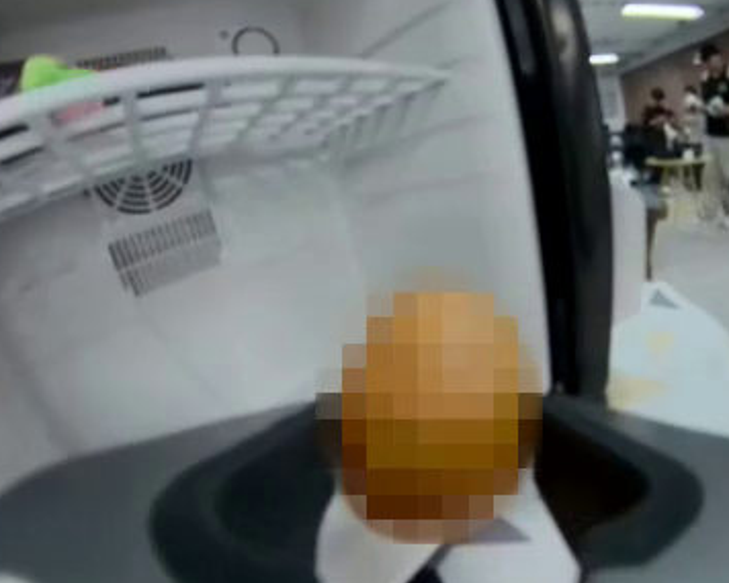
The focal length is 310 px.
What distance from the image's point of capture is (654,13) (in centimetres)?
171.8

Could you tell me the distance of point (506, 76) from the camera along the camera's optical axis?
0.472 ft

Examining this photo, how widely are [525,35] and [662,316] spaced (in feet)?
1.279

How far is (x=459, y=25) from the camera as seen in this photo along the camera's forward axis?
0.142 metres

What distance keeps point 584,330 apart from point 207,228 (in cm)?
31.3

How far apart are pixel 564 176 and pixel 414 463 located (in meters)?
0.179

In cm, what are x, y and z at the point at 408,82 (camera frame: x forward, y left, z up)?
(16.3, -2.3, 12.9)

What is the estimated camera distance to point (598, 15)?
240.8 cm

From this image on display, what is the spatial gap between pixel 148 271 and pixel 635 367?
47.4 centimetres

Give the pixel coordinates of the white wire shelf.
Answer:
(142, 125)

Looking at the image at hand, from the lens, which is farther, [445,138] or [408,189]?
[408,189]

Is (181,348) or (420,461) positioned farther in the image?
(181,348)

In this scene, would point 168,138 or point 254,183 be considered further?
point 254,183

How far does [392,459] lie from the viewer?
0.246ft

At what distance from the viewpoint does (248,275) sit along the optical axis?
283 millimetres

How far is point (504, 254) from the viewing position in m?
0.195

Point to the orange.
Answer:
(433,410)

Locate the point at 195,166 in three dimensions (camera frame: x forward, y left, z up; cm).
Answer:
(23.6, 14.4, 9.9)

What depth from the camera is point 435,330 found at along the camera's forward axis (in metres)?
0.086
